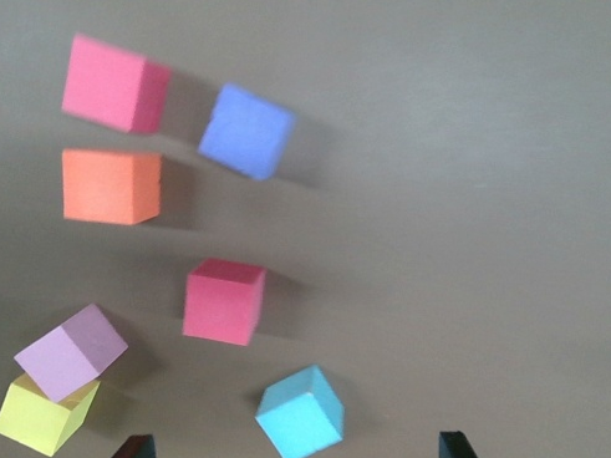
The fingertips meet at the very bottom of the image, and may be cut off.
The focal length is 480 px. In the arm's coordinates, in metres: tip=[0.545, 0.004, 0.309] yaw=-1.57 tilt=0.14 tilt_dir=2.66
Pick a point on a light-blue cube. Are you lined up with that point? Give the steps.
Light-blue cube: pixel (300, 415)
Where the gripper would land: (336, 247)
Gap right in the picture ≈ -0.034 m
Gap up in the picture ≈ -0.150 m
Picture right, in the arm's axes = (cos(yaw), sin(yaw)) = (cos(-1.57), sin(-1.57)) = (0.001, -1.000)
Picture up, in the arm's axes = (-sin(yaw), cos(yaw)) = (1.000, 0.001)
Move = gap right · picture right + gap up · picture up = -0.034 · (0.001, -1.000) + (-0.150) · (1.000, 0.001) = (-0.150, 0.034) m
Target = tip + move = (0.545, 0.004) + (-0.150, 0.034) = (0.395, 0.038) m
Length of the move = √((-0.150)² + 0.034²) = 0.154 m
Lined up (within 0.02 m)? 0.154 ≥ 0.02, so no
